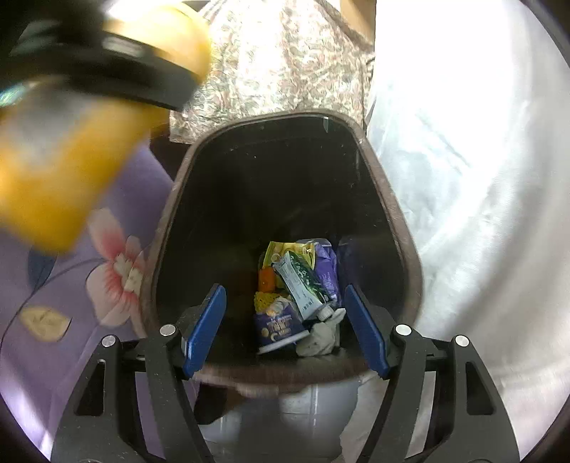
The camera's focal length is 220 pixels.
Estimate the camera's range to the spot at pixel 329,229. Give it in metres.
It's roughly 0.420 m from the lens.
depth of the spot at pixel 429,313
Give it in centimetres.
18.6 cm.
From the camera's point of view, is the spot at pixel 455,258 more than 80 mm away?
Yes.
